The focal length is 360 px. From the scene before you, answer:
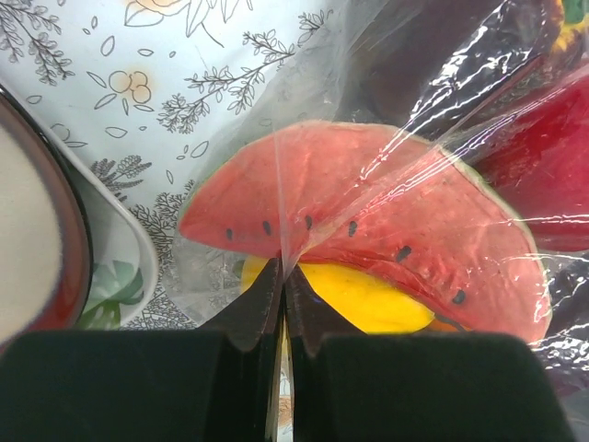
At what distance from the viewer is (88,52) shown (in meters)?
0.15

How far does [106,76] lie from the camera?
0.16 meters

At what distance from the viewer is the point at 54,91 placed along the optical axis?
154 mm

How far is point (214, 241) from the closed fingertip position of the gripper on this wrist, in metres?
0.03

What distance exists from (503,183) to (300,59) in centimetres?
10.3

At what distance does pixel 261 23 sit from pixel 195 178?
7.9 centimetres

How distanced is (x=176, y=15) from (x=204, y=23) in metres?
0.01

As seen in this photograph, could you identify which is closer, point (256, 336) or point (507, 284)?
point (256, 336)

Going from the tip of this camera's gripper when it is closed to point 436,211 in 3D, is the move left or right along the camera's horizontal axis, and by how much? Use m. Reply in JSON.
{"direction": "right", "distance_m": 0.057}

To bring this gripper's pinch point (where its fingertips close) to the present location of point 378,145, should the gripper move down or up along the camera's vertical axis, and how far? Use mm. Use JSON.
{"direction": "up", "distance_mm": 48}

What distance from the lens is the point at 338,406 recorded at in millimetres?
30

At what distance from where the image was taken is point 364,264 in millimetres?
142

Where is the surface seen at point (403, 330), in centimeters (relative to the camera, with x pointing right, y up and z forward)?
(4.7, -4.3, 14.6)

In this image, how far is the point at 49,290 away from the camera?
181 mm

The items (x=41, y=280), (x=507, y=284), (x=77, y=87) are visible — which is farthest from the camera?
(x=41, y=280)

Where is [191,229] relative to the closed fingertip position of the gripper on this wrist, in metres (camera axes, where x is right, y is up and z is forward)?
(-0.041, 0.016, 0.012)

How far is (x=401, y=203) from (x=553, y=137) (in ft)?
0.19

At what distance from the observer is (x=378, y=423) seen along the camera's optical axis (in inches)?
1.14

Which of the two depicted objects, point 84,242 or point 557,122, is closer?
point 557,122

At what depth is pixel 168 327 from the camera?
228 millimetres

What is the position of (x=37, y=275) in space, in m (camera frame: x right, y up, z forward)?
(-0.124, -0.025, 0.177)

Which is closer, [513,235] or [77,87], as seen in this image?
[513,235]

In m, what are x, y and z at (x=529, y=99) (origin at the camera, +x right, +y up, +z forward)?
(0.086, 0.044, 0.126)

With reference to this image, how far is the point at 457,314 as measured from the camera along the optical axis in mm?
134

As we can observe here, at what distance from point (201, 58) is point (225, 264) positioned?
0.11 metres

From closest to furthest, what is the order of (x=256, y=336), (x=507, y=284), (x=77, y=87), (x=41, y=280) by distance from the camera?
(x=256, y=336), (x=507, y=284), (x=77, y=87), (x=41, y=280)

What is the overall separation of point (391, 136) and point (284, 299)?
76mm
